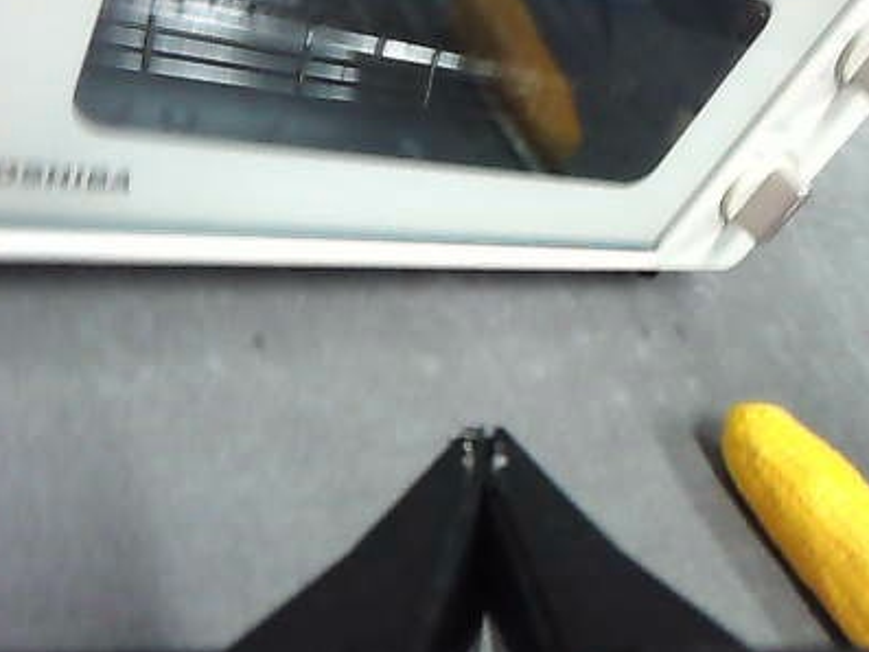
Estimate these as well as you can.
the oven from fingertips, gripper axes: left: 0.115 metres, up: 0.014 metres and forward: 0.142 metres
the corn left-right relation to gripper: right
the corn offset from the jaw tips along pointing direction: 0.203 metres
